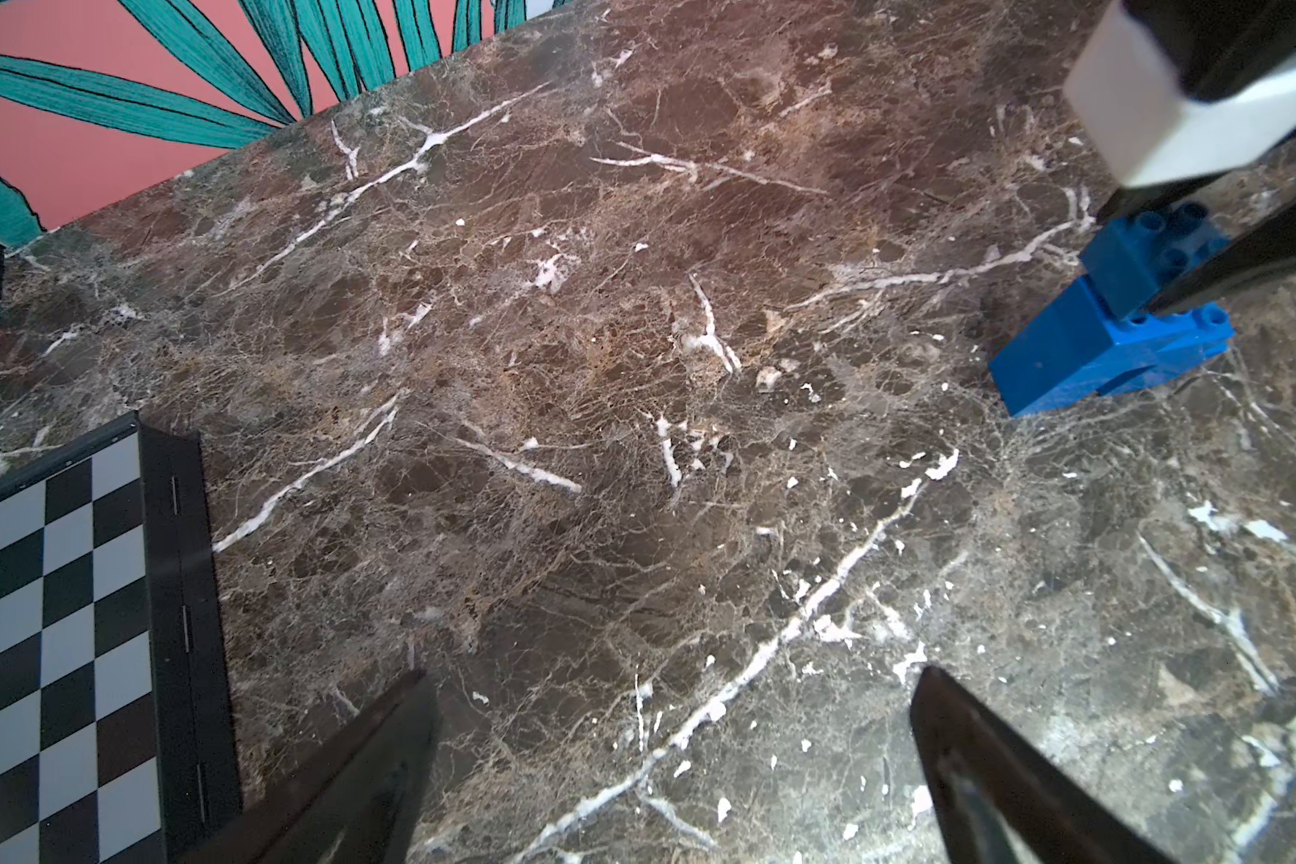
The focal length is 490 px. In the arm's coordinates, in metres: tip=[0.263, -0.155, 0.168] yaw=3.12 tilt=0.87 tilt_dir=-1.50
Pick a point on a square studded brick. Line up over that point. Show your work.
Square studded brick: pixel (1136, 261)
Where the gripper would land: (705, 659)
Offset right in the picture ≈ 0.162 m
Offset up in the picture ≈ 0.125 m
Picture right, in the arm's axes = (cos(yaw), sin(yaw)) = (cos(3.12), sin(3.12)) = (-1.000, 0.022)
Picture up, in the arm's axes = (-sin(yaw), cos(yaw)) = (-0.022, -1.000)
Move = offset right × picture right + offset up × picture up = 0.162 × (-1.000, 0.022) + 0.125 × (-0.022, -1.000) = (-0.165, -0.121) m
Target = tip + move = (0.263, -0.155) + (-0.165, -0.121) = (0.098, -0.276) m
Distance to move = √((-0.165)² + (-0.121)²) = 0.205 m
Lined up to begin with (within 0.02 m)? 0.205 ≥ 0.02, so no
